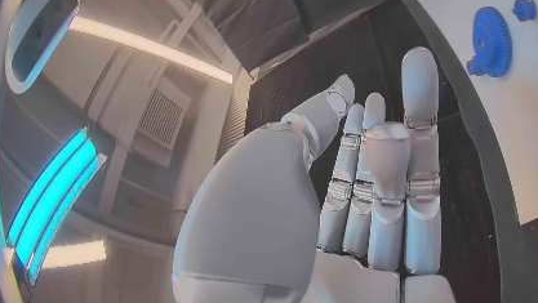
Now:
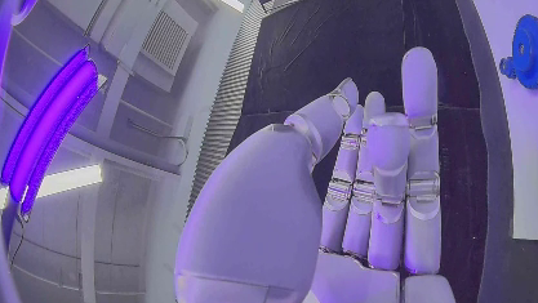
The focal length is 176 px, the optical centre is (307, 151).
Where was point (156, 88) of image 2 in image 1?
[155, 164]
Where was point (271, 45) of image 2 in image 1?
[261, 110]
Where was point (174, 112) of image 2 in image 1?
[175, 187]
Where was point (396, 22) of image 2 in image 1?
[372, 59]
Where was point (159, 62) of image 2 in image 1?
[156, 139]
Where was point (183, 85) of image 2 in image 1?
[181, 160]
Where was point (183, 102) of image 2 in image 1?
[183, 176]
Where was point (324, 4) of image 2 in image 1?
[305, 61]
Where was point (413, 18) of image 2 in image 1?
[387, 51]
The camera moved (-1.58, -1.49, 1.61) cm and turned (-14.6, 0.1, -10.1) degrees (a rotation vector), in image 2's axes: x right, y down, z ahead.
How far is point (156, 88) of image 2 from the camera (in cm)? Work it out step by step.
Same point in image 1: (155, 164)
Lens distortion: too large to triangulate
Depth by eye ≈ 140.5 cm
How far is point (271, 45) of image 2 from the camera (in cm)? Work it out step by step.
Same point in image 1: (261, 110)
Lens distortion: too large to triangulate
Depth by eye ≈ 117.3 cm
